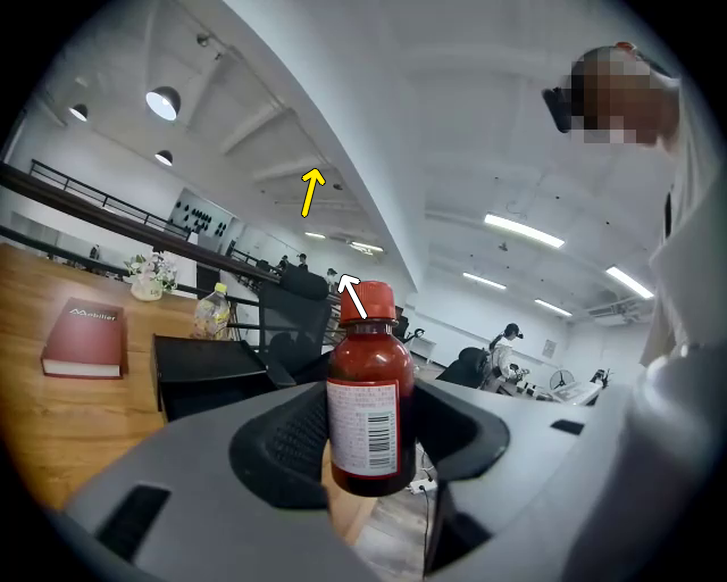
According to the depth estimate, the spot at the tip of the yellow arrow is 10.9 feet from the camera.
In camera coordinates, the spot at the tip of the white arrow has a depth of 20.0 feet.
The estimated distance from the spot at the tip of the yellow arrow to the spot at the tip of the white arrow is 11.7 feet.
